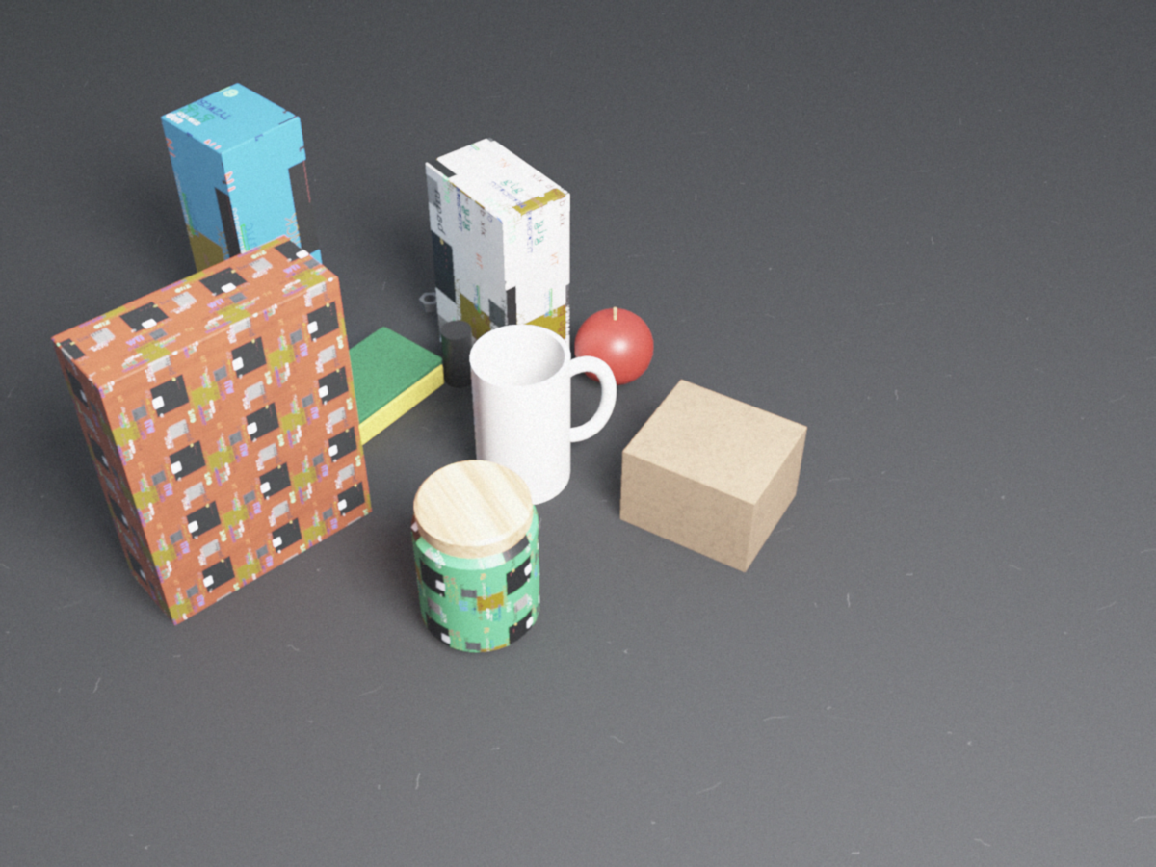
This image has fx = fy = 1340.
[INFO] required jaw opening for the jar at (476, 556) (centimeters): 7.7
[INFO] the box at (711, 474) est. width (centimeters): 12.5
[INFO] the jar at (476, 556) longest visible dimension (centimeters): 12.4
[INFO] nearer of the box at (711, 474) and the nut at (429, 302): box
